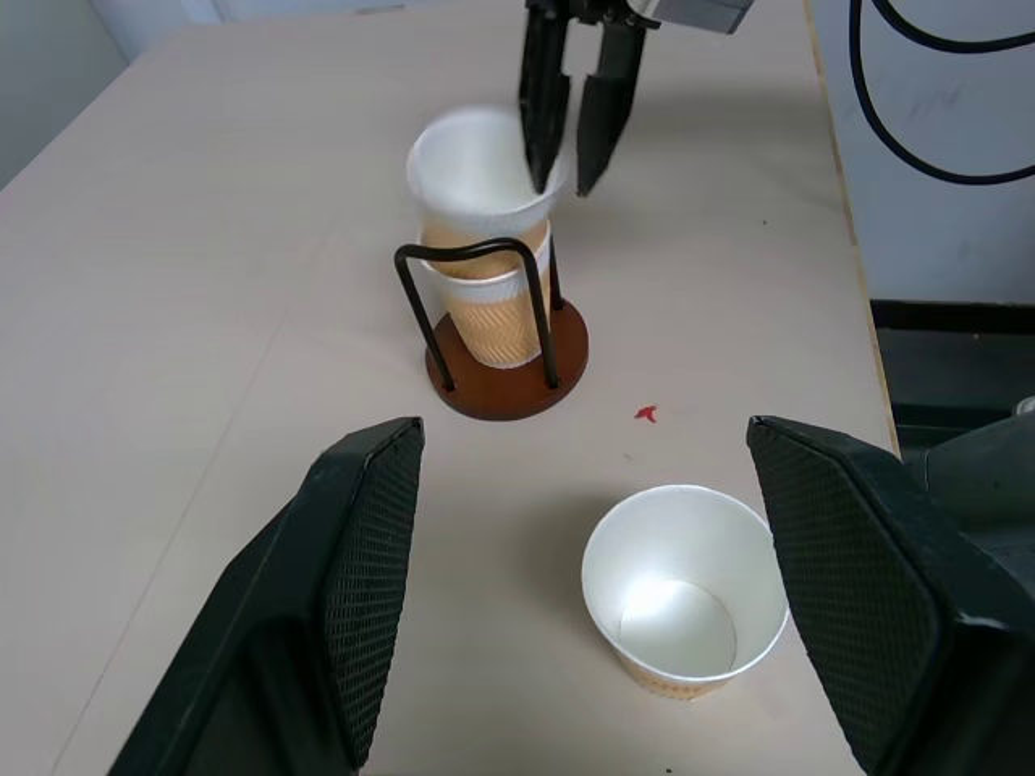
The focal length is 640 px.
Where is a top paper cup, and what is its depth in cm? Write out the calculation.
Position in the image: (469, 178)
Edges: (415, 144), (557, 197)
Size in pixels = √((557 - 415)² + (197 - 144)²) = 152 px
True size ≈ 7.5 cm
Distance = focal length × true size / size in pixels = 640 × 7.5 / 152 = 31.6 cm
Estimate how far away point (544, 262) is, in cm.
33.6
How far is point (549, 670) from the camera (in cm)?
29.5
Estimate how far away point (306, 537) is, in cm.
6.7
